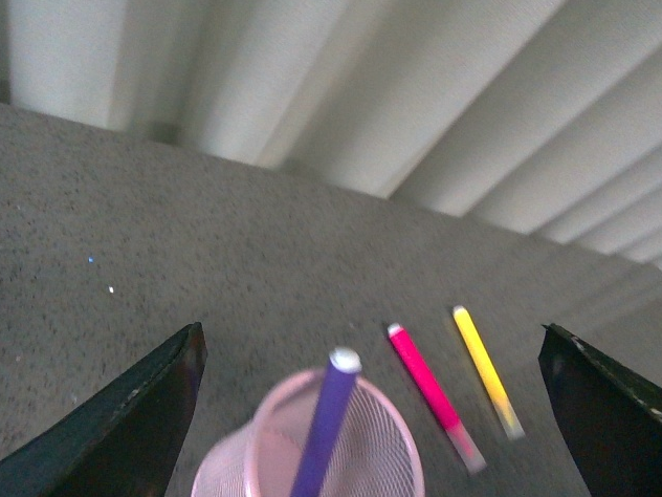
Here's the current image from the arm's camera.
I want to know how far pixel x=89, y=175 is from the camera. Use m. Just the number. 0.320
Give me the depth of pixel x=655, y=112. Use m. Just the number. 0.499
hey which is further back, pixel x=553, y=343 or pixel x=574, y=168 pixel x=574, y=168
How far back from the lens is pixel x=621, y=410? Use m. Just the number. 0.075
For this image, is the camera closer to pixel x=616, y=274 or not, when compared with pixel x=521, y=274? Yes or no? No
